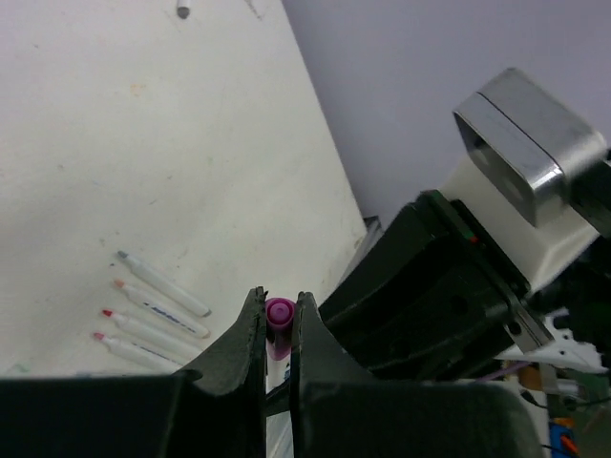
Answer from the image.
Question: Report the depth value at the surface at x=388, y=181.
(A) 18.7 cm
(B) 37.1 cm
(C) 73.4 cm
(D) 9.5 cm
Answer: C

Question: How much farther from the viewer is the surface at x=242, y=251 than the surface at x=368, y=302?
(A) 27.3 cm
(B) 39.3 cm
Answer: A

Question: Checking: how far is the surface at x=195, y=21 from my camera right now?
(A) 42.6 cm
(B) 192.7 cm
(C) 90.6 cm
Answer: A

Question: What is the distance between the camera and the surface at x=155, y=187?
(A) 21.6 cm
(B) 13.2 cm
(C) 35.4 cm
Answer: C

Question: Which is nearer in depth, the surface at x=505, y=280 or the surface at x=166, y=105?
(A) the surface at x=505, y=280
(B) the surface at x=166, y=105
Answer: A

